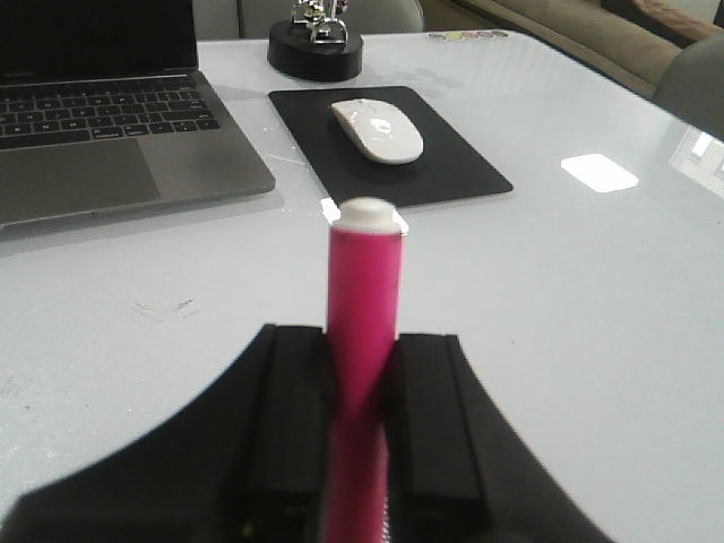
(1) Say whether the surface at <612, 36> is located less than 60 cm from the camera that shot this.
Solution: no
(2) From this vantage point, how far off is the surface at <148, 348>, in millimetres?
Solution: 297 mm or so.
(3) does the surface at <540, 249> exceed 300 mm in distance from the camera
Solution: yes
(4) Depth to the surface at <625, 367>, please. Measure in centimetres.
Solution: Its depth is about 33.9 cm.
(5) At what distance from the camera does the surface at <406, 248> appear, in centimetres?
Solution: Roughly 39.6 cm from the viewpoint.
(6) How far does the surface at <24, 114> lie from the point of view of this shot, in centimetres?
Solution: Around 43.6 cm.
